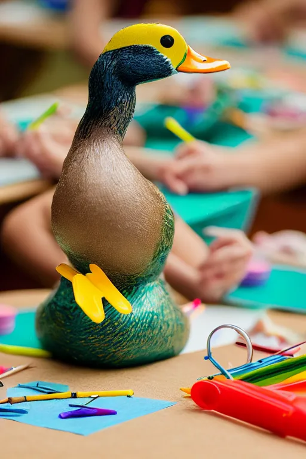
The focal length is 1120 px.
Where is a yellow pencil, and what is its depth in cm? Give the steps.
Pixel: (178, 129)
Edge pixels: (165, 119), (193, 141)
Span in pixels = √((193 - 165)² + (141 - 119)²) = 36 px
Real span ≈ 5.3 cm
Depth = focal length · real span / span in pixels = 1120 · 5.3 / 36 = 164.9 cm
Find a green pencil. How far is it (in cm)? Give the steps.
Pixel: (43, 116)
Edge pixels: (29, 129), (58, 103)
Span in pixels = √((58 - 29)² + (129 - 103)²) = 39 px
Real span ≈ 5.2 cm
Depth = focal length · real span / span in pixels = 1120 · 5.2 / 39 = 149.3 cm
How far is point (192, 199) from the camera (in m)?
1.97
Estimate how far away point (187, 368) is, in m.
1.36
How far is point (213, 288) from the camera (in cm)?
162.8
